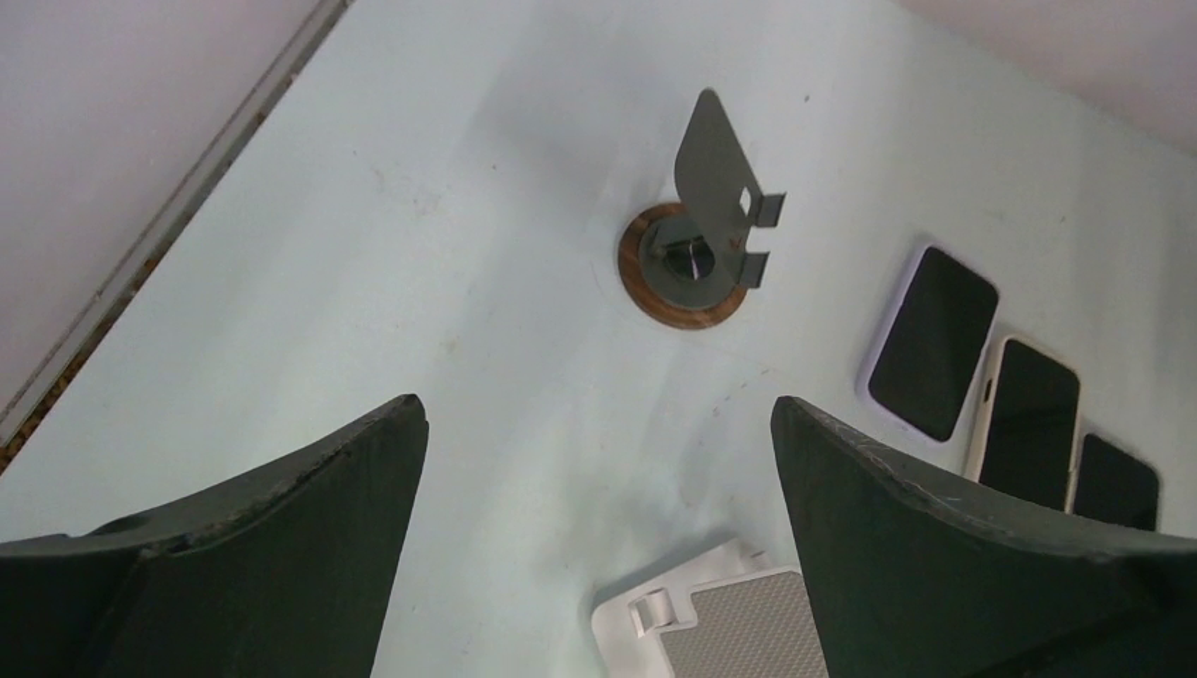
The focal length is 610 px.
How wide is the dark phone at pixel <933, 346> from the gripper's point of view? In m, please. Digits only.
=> 0.070
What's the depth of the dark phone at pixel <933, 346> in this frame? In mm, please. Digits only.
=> 436
